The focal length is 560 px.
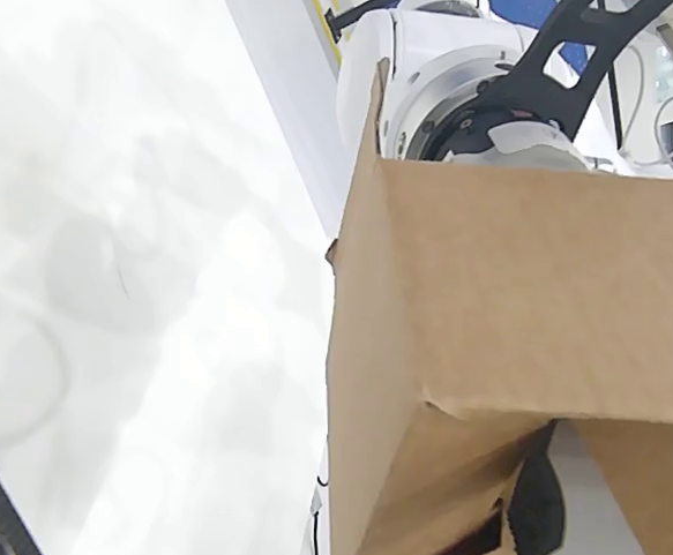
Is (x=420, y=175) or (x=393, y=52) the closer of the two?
(x=420, y=175)

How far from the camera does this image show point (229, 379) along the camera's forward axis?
43.2cm

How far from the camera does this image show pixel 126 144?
15.19 inches

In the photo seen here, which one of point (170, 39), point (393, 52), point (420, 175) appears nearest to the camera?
point (420, 175)

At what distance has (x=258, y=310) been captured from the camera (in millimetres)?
501

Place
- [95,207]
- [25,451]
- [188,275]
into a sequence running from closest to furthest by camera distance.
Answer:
[25,451] < [95,207] < [188,275]

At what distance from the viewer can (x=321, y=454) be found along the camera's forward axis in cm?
55.9

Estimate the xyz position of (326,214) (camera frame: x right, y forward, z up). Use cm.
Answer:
(-4.5, 233.1, 24.9)

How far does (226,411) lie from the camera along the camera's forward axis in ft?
1.372

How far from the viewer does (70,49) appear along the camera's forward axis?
35.8 centimetres

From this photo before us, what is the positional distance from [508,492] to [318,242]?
1.919 ft

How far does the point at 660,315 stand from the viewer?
0.332 ft

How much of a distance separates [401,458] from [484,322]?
0.026 m

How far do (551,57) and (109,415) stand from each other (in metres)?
0.281

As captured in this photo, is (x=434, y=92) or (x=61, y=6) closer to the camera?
(x=434, y=92)

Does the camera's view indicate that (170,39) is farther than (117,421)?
Yes

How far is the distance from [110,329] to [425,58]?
223 millimetres

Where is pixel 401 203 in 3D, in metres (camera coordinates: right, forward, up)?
(0.013, 0.121, 0.015)

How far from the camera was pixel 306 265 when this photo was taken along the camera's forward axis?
628 mm

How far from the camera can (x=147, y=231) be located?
0.383m

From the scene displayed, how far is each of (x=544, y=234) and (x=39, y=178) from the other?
28.3cm

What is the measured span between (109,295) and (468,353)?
0.291m

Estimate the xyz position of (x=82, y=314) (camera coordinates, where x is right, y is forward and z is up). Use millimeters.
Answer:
(-146, 308, -19)
